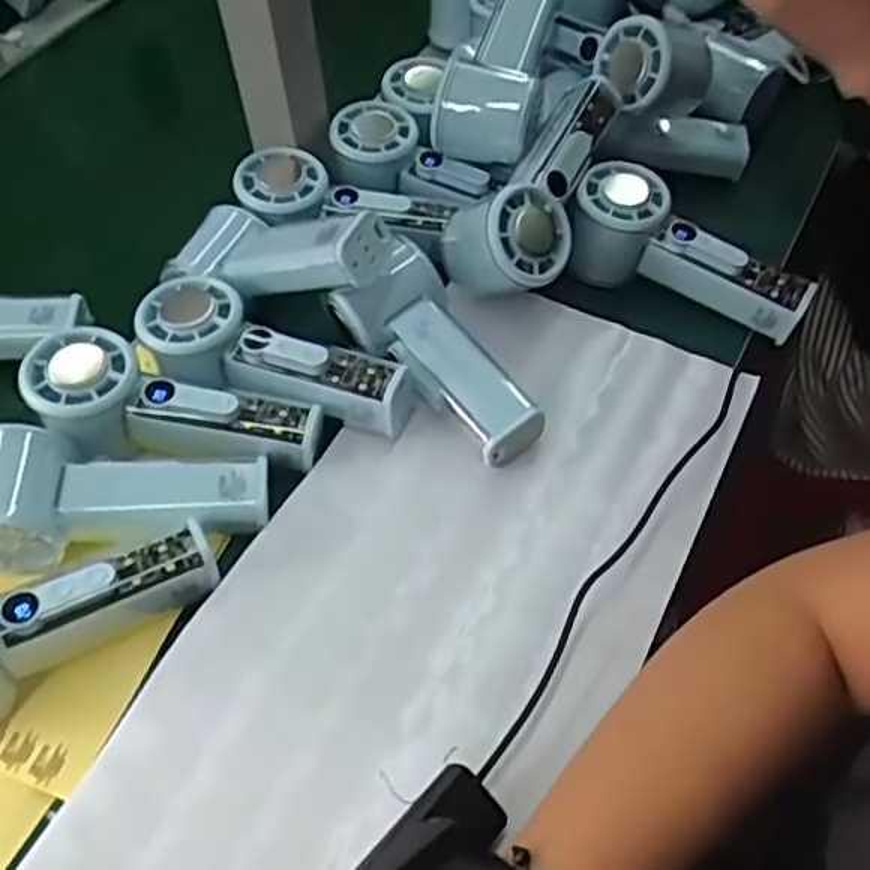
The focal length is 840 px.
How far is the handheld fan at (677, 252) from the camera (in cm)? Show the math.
Endpoints: (568, 209), (815, 290)
Physical size ≈ 16.3 cm
Size in the image = √((815 − 568)² + (290 − 209)²) = 260 px
Depth = focal length × physical size ÷ size in the image = 840 × 16.3 ÷ 260 = 52.7 cm
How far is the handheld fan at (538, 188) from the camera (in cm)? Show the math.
Endpoints: (620, 99), (453, 281)
Physical size ≈ 15.2 cm
Size in the image = √((620 − 453)² + (281 − 99)²) = 247 px
Depth = focal length × physical size ÷ size in the image = 840 × 15.2 ÷ 247 = 51.7 cm
